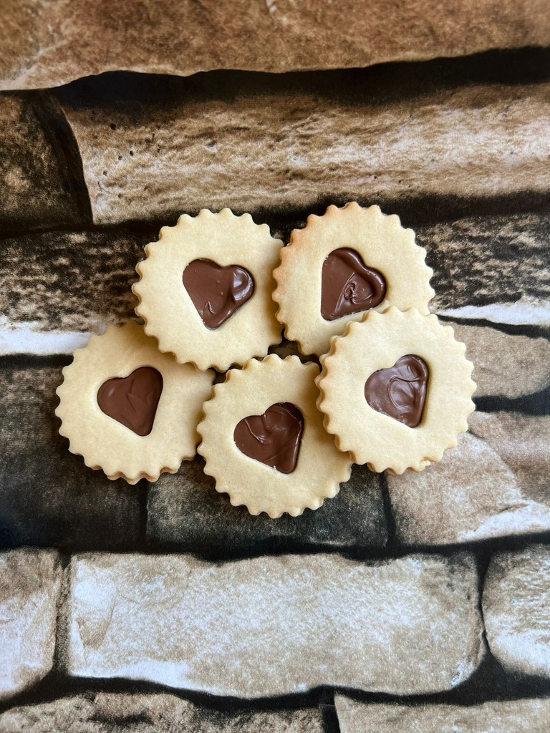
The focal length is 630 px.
Camera-to-chocolate heart located at (x=272, y=436) range (inches)?
10.1 inches
How far is the chocolate heart located at (x=272, y=436) to the pale shortbread cookie located at (x=384, y=356) (inches)?
2.2 inches
Estimate the distance from the camera to point (x=190, y=347). I need it in inches.
10.0 inches
How far away does the pale shortbread cookie located at (x=384, y=356) sit from the point where this was shot (inches)?
9.8 inches
How far does point (x=521, y=74) sit from point (x=258, y=92) (inches)?
4.3 inches
How far off is point (x=521, y=74) from whoever took this picture (inches)?
10.2 inches
